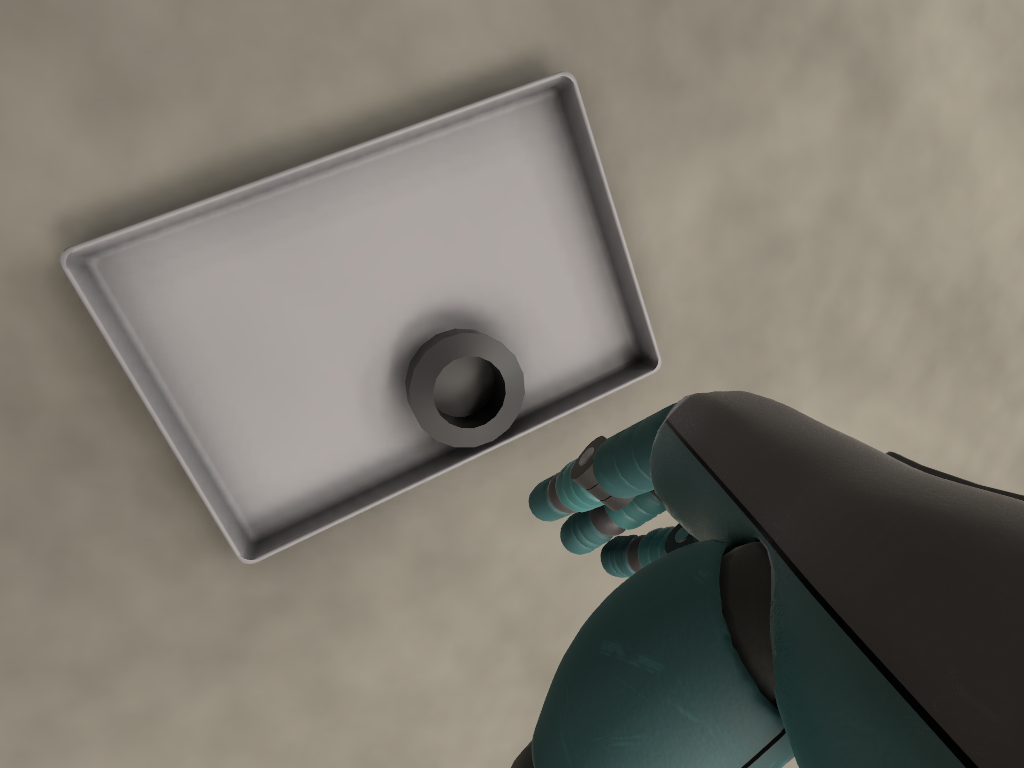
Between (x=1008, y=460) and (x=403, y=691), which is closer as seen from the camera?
(x=403, y=691)

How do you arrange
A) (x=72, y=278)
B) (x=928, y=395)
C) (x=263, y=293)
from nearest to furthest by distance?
1. (x=72, y=278)
2. (x=263, y=293)
3. (x=928, y=395)

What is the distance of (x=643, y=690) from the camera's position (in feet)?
0.247

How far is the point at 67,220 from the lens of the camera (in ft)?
1.246

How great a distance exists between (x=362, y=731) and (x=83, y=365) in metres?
0.376

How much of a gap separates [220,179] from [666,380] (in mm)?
389

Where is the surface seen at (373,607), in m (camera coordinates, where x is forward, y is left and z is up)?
(0.492, 0.117, -0.189)

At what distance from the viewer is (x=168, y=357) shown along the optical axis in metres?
0.408

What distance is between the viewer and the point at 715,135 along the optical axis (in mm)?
493

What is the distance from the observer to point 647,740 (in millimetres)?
74

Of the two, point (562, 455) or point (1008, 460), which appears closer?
point (562, 455)

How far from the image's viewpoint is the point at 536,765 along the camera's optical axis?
0.087 metres

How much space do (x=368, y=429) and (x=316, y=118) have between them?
0.751 ft

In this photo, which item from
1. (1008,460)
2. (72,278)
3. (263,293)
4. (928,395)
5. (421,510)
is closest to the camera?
(72,278)

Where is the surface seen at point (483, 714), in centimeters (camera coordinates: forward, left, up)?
(54.4, 2.7, -30.9)

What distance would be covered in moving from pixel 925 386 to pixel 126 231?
730mm

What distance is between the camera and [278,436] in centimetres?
44.0

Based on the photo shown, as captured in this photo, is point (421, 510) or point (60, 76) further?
point (421, 510)

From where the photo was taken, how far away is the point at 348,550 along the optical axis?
0.477 meters

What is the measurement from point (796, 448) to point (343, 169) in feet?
1.315

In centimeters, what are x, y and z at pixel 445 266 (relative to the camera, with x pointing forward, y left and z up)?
(44.9, 5.1, 9.1)

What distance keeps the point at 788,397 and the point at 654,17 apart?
359 mm

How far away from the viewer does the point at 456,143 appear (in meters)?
0.433
